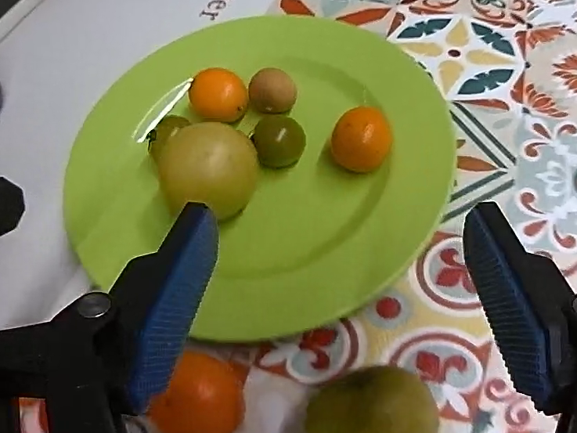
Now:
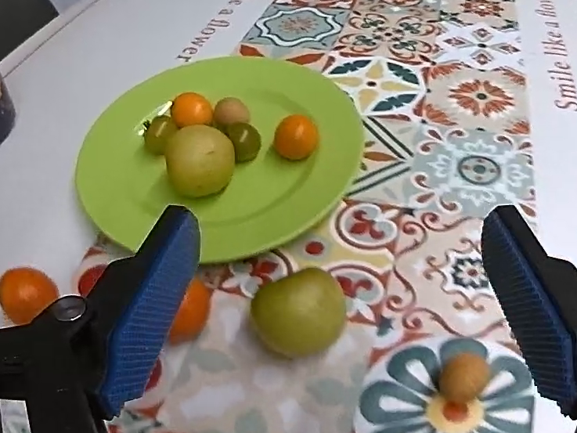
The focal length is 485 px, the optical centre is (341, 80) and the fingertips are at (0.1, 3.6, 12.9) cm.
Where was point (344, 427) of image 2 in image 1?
out of view
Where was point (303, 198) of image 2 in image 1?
[374, 234]
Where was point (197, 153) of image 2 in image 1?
[203, 165]
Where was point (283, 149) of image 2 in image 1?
[343, 158]
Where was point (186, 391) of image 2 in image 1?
out of view
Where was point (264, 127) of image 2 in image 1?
[312, 120]
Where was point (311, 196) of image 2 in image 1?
[387, 233]
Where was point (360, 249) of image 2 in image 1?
[451, 309]
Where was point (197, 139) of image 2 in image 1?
[204, 145]
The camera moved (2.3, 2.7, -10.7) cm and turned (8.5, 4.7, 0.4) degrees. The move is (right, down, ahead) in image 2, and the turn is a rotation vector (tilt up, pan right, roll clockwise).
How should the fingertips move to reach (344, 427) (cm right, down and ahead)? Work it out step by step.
Same point in image 1: out of view, so can't triangulate
Depth ≈ 19.8 cm
Right of the camera ≈ 0.2 cm
Down from the camera ≈ 17.4 cm
Offset = (right, down, depth) − fingertips = (0.2, 17.4, 19.8) − (0.1, 3.6, 12.9) = (0.1, 13.8, 6.9) cm
Between the fingers? no
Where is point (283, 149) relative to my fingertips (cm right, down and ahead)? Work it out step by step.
Same point in image 1: (343, 158)
Lens distortion: small
Without the rotation = (343, 158) rotated by (-8.5, -4.7, -0.4) degrees = (303, 235)
Shift in y = 235 − 149 = 86 px
Pixels from centre = 235 − 80 = 155 px
Depth = (focal length × move down − pixels from centre × move ahead) / shift = (485 × 2.7 − 155 × (-10.7)) / 86 = (1309.5 − (-1658.5)) / 86 = 2968 / 86 = 34.5 cm
Right of the camera = (x − centre x) × depth / focal length = (283 − 341) × 34.5 / 485 = -4.1 cm
Down from the camera = (y − centre y) × depth / focal length = (149 − 80) × 34.5 / 485 = 4.9 cm
Offset = (right, down, depth) − fingertips = (-4.1, 4.9, 34.5) − (0.1, 3.6, 12.9) = (-4.2, 1.3, 21.6) cm
Between the fingers? no
